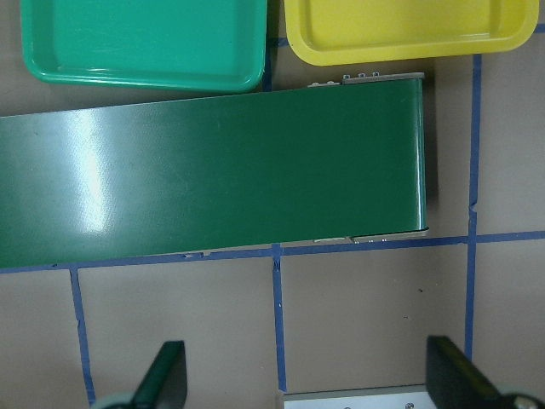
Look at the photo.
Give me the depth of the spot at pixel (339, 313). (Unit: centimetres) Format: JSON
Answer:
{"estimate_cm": 49.2}
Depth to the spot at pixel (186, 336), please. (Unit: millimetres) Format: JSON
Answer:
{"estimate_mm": 493}
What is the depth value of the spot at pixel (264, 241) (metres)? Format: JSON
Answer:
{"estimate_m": 0.399}
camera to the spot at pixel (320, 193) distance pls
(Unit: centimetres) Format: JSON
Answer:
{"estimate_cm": 39.3}
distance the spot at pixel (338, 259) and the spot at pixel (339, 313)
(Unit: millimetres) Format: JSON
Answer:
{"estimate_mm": 70}
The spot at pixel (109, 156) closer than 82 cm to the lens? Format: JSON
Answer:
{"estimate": true}
